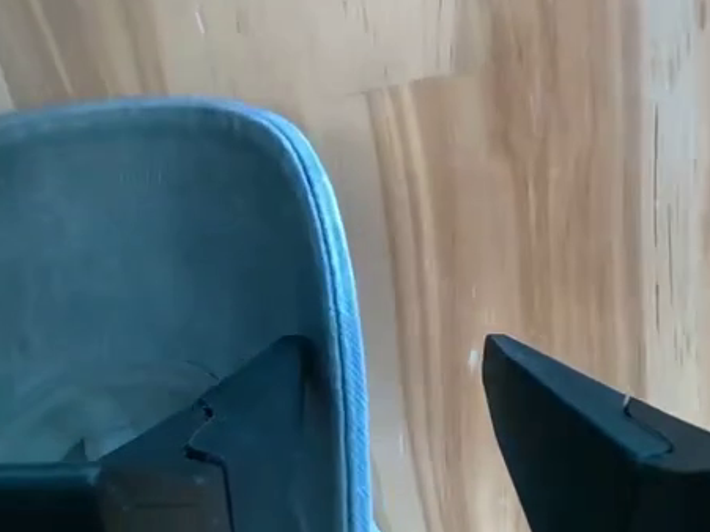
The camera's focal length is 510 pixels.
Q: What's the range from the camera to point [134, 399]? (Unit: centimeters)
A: 13.9 centimeters.
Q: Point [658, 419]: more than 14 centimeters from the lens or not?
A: No.
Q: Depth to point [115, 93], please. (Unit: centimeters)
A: 14.0 centimeters.
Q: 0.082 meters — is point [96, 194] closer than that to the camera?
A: No.
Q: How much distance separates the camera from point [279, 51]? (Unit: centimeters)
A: 12.7 centimeters.
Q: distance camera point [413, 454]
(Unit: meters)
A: 0.154 meters.
